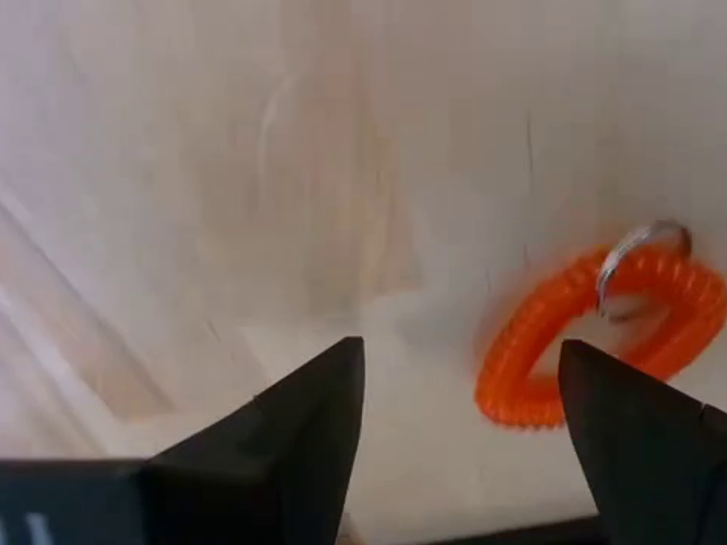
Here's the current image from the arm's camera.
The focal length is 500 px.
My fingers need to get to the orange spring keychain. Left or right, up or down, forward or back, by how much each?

right 40 millimeters / up 20 millimeters / forward 5 millimeters

